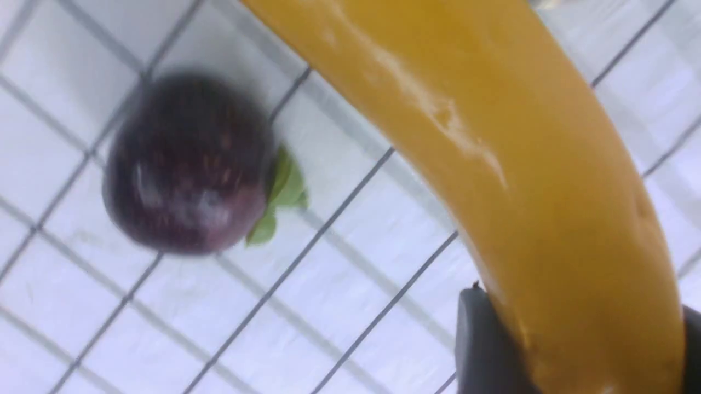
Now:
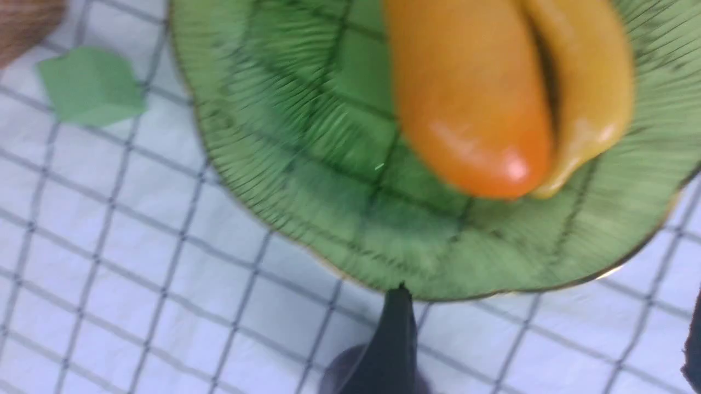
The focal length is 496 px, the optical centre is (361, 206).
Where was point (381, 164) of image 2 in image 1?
out of view
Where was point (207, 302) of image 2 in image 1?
out of view
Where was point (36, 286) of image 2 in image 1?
out of view
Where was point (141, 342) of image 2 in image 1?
out of view
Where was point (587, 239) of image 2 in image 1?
out of view
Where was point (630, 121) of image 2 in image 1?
out of view
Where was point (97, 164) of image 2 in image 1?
out of view
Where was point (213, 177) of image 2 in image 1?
out of view
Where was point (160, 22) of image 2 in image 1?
out of view
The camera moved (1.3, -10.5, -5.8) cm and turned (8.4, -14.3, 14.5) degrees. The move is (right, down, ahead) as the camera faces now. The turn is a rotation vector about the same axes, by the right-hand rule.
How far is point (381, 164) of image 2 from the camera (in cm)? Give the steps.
In image 1: out of view, so can't triangulate
Estimated depth ~ 27.1 cm
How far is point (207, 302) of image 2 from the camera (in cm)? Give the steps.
In image 1: out of view, so can't triangulate
Estimated depth ~ 29.4 cm
